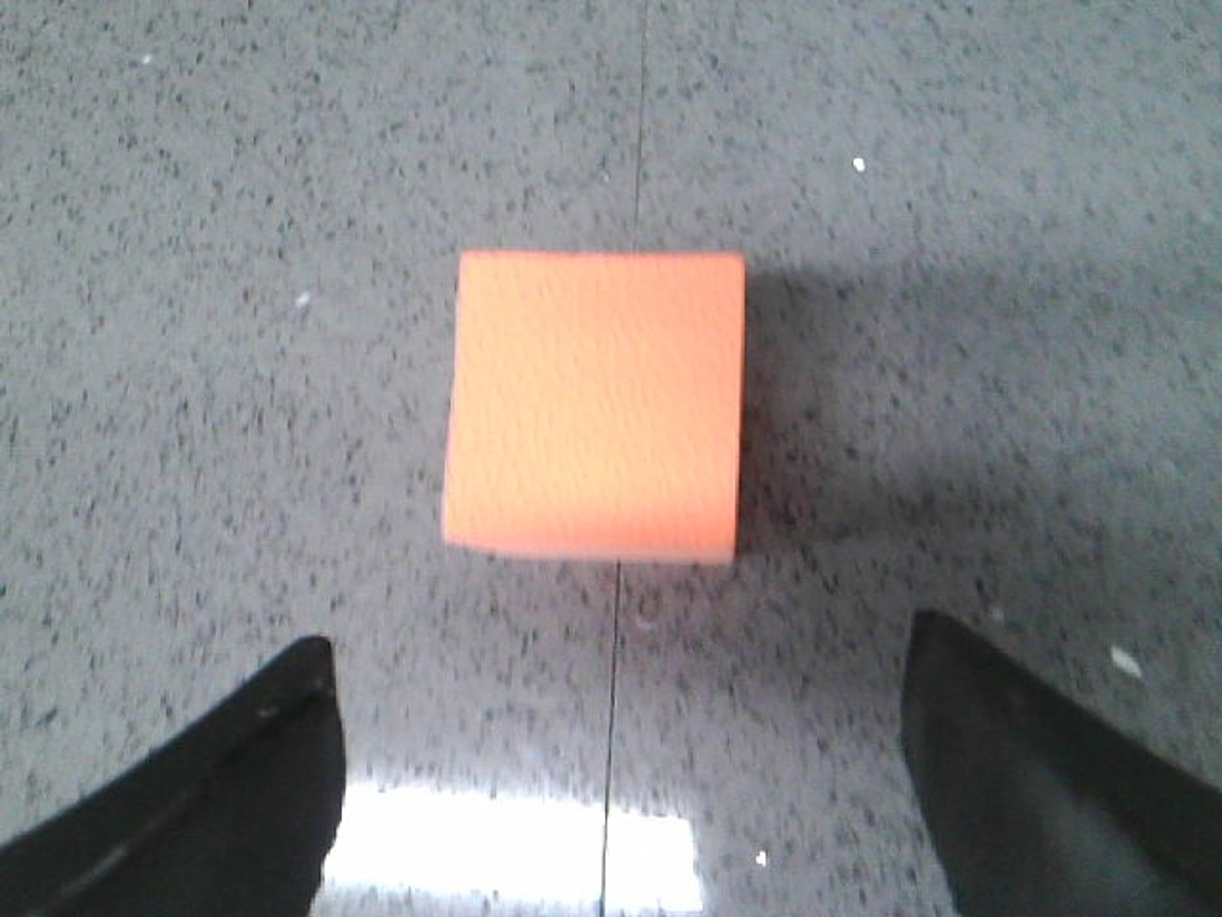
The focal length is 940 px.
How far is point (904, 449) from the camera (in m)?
0.244
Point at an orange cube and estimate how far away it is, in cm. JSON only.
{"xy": [596, 405], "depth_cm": 19.3}
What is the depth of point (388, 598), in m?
0.252
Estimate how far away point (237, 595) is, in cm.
25.8
